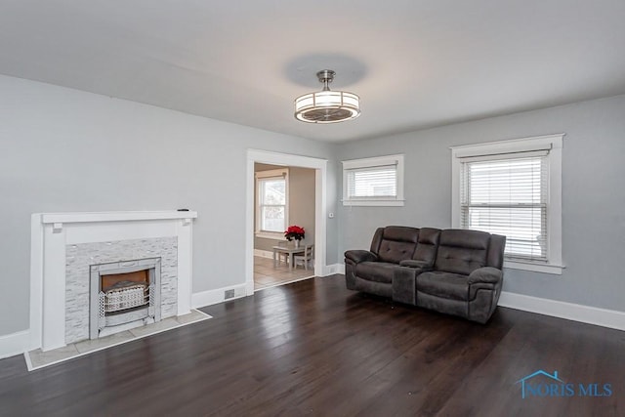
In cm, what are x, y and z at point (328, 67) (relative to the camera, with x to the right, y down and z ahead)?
(14, -123, 280)

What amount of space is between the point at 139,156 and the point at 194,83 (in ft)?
4.04

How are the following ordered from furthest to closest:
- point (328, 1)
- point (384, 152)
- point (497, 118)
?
1. point (384, 152)
2. point (497, 118)
3. point (328, 1)

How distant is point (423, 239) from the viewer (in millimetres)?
4789

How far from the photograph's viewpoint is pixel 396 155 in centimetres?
548

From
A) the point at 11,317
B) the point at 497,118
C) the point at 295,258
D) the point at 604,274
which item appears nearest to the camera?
the point at 11,317

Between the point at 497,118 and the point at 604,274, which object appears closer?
the point at 604,274

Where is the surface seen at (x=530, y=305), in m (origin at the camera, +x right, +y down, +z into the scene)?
(2.80, 1.24, 4.11)

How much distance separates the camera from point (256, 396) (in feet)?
7.54

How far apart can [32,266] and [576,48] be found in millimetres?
5026

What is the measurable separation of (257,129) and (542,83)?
3.62 m

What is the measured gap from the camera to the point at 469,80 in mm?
3100

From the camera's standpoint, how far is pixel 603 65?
9.06 feet

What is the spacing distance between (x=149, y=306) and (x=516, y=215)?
4.74 meters

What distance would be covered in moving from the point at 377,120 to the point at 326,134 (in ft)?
3.58

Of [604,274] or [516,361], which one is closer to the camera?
[516,361]

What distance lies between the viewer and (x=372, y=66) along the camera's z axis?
2797mm

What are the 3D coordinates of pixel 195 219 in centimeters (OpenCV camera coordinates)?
(-157, 14, 431)

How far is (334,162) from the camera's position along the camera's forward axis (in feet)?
21.0

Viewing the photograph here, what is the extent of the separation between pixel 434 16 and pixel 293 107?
84.4 inches

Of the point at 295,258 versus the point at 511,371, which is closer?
the point at 511,371

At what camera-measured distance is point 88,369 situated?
266cm

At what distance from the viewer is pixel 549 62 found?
2.71 meters
